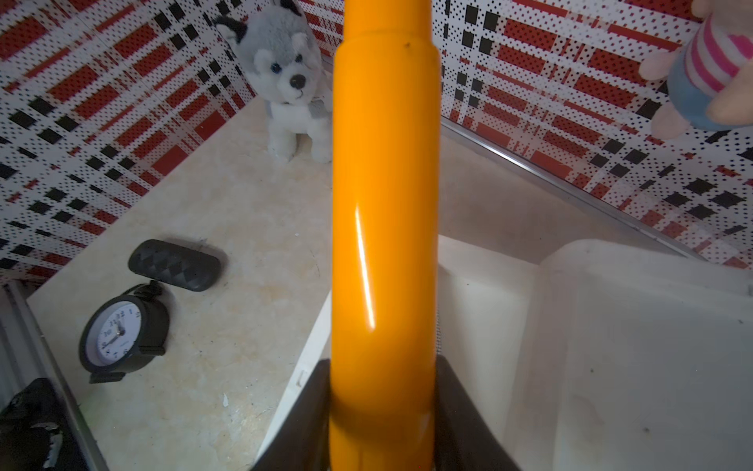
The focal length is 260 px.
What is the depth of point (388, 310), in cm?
8.0
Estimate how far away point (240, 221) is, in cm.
50.0
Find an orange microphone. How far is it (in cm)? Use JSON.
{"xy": [383, 204], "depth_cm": 8.0}
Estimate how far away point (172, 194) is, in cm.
54.2
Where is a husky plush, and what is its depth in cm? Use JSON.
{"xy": [285, 72], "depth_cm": 37.8}
